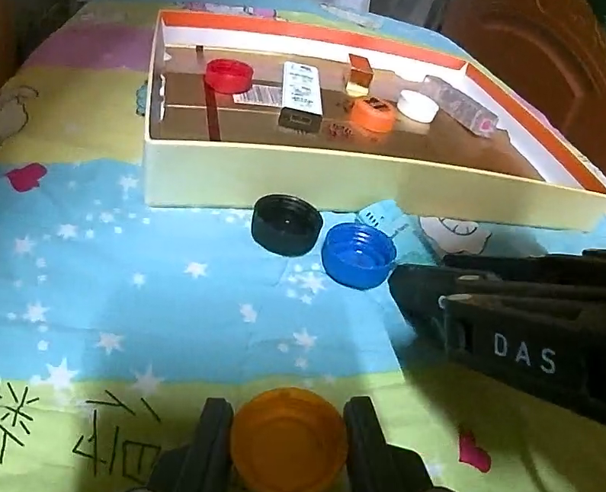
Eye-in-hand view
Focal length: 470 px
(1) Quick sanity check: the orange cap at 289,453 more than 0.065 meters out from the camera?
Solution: Yep
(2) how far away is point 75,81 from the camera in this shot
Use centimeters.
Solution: 27.9 centimeters
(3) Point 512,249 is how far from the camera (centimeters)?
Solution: 24.3 centimeters
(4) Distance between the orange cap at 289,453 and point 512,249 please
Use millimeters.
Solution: 189 millimeters
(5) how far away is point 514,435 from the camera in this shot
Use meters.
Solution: 0.152 meters
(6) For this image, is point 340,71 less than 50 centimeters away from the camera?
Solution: Yep
